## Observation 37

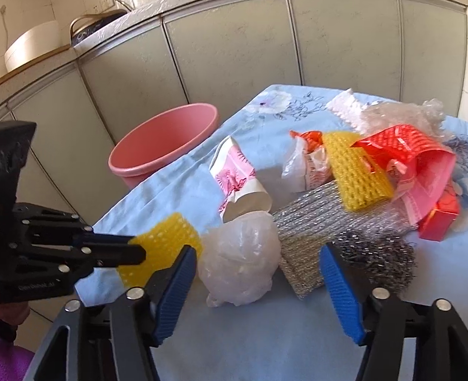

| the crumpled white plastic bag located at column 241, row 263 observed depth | 134 millimetres. |
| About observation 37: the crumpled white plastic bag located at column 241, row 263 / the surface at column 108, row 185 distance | 865 millimetres. |
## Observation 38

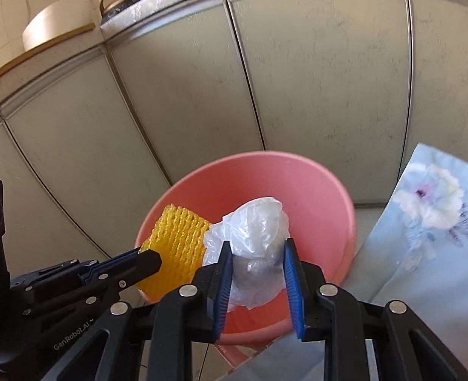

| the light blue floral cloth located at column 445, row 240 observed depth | 137 millimetres. |
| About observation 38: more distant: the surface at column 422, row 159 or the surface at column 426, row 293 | The surface at column 422, row 159. |
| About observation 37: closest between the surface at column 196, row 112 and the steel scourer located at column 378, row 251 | The steel scourer located at column 378, row 251. |
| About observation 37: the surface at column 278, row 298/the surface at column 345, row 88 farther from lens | The surface at column 345, row 88. |
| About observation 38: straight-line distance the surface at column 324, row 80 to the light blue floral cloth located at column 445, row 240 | 435 millimetres. |
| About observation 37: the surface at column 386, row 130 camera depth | 158 millimetres. |
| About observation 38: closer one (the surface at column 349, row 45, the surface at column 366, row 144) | The surface at column 349, row 45. |
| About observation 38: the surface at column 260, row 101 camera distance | 540 millimetres. |
